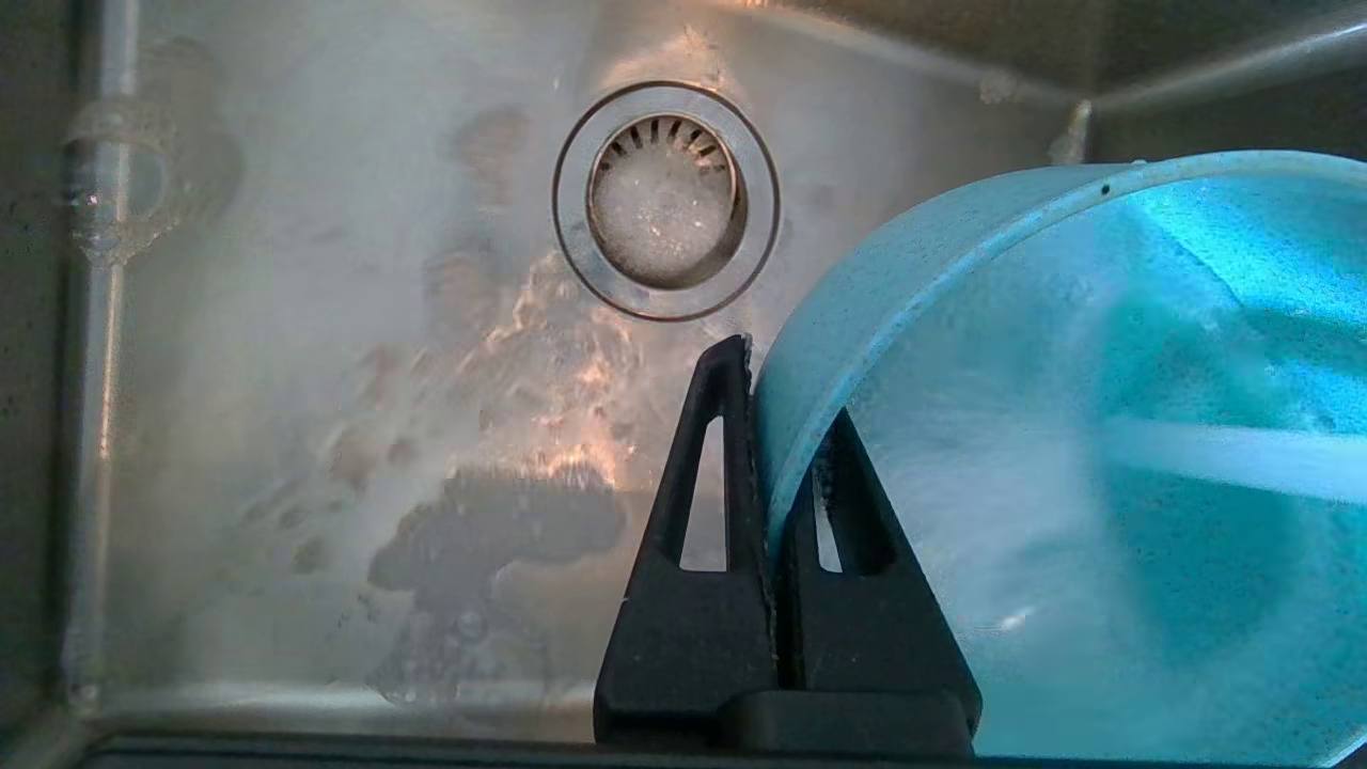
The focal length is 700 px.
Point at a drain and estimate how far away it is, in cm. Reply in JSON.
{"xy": [666, 190], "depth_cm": 34.0}
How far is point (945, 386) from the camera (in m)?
0.151
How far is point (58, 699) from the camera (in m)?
0.285
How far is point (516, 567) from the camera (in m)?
0.349
